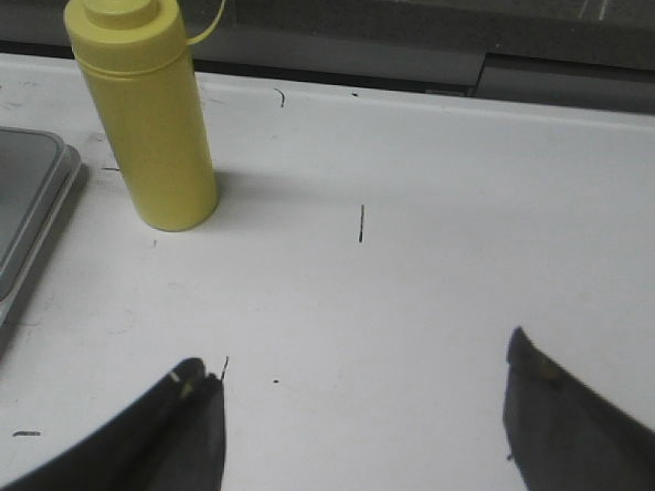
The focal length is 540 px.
Question: How far into the scene is the bottle at (150, 115), counting from the camera, in millimetres?
Answer: ~318 mm.

Question: Could you tell me the side and height adjustment to line the gripper up with the bottle at (150, 115), in millimetres?
Answer: Left by 121 mm, up by 30 mm.

